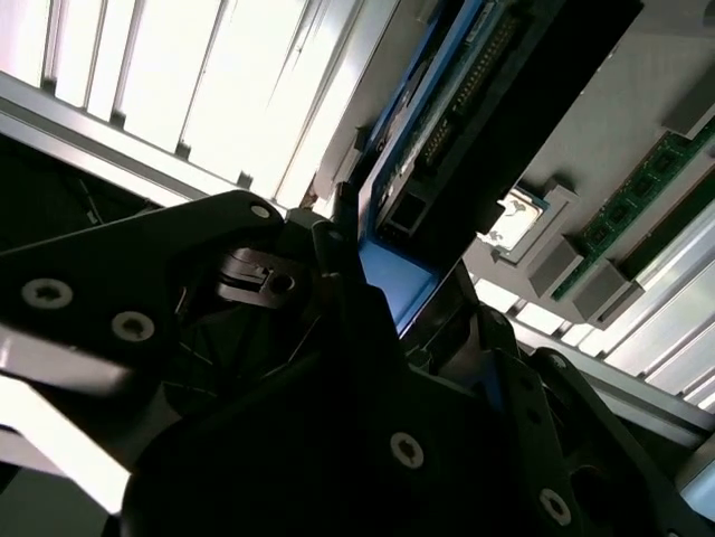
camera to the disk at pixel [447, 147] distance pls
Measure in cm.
10.1

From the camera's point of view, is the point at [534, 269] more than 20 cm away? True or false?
True.

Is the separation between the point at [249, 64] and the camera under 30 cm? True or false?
True.

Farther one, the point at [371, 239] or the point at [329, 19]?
point at [329, 19]

